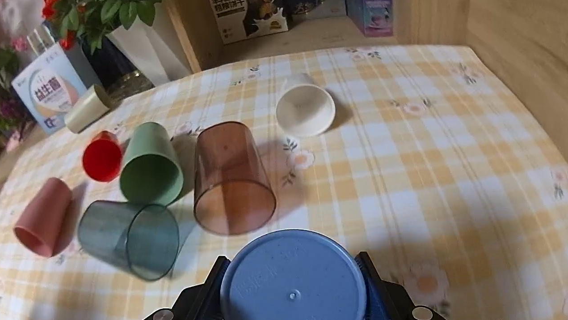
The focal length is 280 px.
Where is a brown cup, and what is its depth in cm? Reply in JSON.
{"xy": [234, 200], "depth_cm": 23.9}
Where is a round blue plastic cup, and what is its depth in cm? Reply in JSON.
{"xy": [294, 295], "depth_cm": 9.3}
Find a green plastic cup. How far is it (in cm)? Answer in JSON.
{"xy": [152, 176], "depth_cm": 30.5}
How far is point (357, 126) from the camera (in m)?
0.316
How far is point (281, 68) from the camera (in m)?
0.437
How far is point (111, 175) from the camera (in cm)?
34.6
